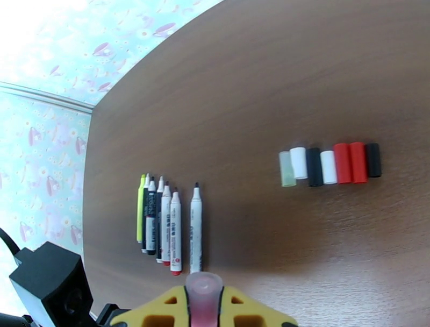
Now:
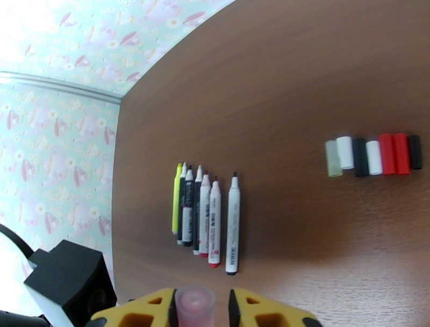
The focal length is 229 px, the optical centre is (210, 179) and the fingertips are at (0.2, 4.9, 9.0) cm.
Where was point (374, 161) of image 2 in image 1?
[329, 171]
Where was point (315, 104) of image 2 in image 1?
[272, 116]
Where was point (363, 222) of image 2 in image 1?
[318, 230]
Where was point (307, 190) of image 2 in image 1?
[261, 200]
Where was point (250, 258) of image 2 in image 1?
[212, 266]
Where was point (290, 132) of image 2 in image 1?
[247, 143]
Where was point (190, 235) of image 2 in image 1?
[153, 244]
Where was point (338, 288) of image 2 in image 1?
[296, 295]
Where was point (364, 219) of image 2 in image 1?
[320, 228]
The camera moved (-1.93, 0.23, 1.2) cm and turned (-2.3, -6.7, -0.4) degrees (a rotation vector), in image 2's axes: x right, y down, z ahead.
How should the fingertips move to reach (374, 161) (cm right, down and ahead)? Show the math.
Same point in image 1: (329, 171)
Lens distortion: small
Corrected for the turn = (329, 171) rotated by (2.3, 6.7, 0.4) degrees = (366, 162)
Disparity in x = 366 - 374 = -8 px, too small to triangulate
Estimated depth ≈ 17.0 cm
Right of the camera ≈ 15.6 cm
Down from the camera ≈ -1.7 cm
Offset = (right, down, depth) - fingertips = (15.6, -1.7, 17.0) - (0.2, 4.9, 9.0) = (15.4, -6.6, 8.0) cm
Between the fingers? no
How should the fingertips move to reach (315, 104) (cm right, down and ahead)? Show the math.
Same point in image 1: (272, 116)
Lens distortion: too large to triangulate
Estimated depth ≈ 23.4 cm
Right of the camera ≈ 12.4 cm
Down from the camera ≈ -8.8 cm
Offset = (right, down, depth) - fingertips = (12.4, -8.8, 23.4) - (0.2, 4.9, 9.0) = (12.2, -13.7, 14.4) cm
Between the fingers? no
